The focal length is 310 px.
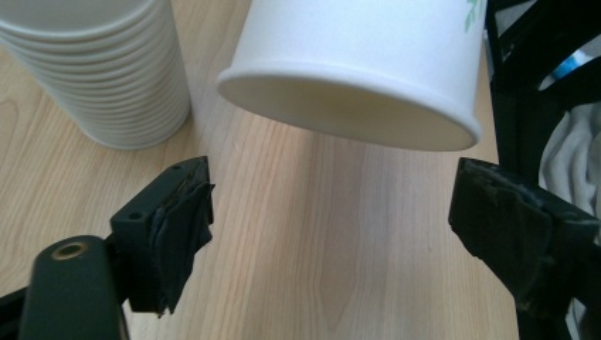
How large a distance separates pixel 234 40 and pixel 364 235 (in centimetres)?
17.8

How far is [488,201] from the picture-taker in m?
0.084

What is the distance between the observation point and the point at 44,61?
0.122 meters

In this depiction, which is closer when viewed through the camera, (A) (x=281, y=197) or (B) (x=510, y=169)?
(A) (x=281, y=197)

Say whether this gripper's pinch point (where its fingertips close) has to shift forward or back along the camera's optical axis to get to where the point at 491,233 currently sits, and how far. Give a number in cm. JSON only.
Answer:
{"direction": "back", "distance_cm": 2.7}

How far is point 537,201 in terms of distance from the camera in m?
0.072

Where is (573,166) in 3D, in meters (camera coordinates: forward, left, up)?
(0.245, -0.219, 0.003)

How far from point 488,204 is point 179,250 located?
84 millimetres

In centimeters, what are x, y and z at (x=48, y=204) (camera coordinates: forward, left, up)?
(17.4, 14.3, -2.0)

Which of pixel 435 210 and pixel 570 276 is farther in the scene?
pixel 435 210

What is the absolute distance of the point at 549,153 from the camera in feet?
0.893

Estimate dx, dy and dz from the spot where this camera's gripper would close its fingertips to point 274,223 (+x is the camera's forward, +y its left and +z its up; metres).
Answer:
(0.083, 0.026, -0.032)

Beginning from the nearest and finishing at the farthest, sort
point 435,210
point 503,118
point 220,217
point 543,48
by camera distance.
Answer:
point 220,217
point 435,210
point 503,118
point 543,48

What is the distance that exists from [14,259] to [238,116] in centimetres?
14.8

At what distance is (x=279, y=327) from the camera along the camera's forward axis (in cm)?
17.3

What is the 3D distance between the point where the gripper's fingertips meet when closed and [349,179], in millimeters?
108

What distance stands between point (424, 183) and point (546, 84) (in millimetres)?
257

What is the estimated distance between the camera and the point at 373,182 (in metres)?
0.220

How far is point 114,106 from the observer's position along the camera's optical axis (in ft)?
0.501

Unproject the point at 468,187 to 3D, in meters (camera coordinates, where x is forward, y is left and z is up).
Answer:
(0.092, -0.050, -0.005)

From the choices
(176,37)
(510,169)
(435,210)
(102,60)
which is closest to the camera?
(102,60)

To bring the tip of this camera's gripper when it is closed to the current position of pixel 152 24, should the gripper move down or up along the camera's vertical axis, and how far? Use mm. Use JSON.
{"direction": "up", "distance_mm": 64}

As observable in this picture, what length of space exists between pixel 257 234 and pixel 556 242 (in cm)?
15.1

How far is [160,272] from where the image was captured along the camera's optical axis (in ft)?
0.227

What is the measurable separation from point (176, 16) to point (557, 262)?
0.272 m

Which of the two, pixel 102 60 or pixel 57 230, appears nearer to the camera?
pixel 102 60

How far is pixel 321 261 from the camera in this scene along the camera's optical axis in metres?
0.192
